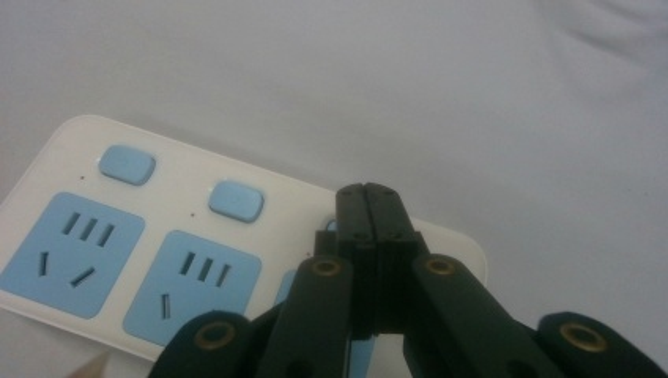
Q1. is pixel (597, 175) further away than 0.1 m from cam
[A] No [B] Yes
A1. B

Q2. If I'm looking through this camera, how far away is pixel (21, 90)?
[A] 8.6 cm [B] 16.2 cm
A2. B

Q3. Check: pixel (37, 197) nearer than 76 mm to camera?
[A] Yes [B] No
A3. B

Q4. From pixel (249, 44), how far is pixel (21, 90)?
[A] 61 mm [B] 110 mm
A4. B

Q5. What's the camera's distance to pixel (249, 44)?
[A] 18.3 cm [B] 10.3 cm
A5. A

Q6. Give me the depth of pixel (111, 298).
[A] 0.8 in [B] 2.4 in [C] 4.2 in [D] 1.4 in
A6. C

